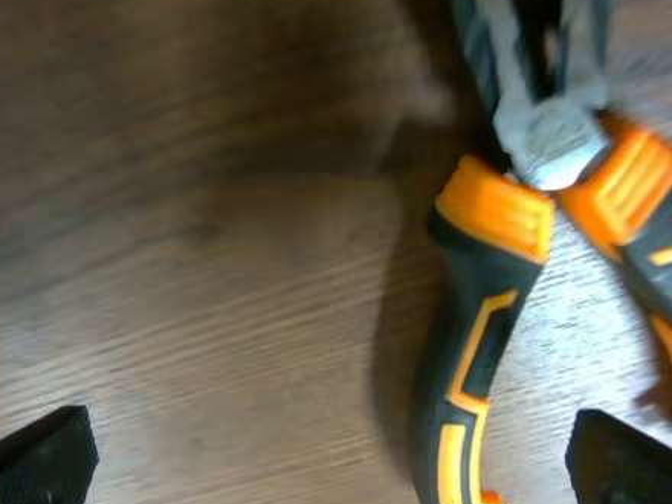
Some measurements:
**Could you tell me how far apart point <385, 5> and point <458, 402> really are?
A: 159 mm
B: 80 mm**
B: 80 mm

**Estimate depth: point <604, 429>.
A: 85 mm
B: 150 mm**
A: 85 mm

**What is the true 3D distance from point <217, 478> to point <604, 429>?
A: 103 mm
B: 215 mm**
A: 103 mm

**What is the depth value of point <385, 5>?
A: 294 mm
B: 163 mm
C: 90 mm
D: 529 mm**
C: 90 mm

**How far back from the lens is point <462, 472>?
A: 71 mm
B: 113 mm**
B: 113 mm

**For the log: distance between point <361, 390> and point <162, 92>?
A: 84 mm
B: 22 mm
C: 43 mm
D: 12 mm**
A: 84 mm

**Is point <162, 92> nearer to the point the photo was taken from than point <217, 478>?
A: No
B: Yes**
B: Yes

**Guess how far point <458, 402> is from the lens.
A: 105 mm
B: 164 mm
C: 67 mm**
A: 105 mm

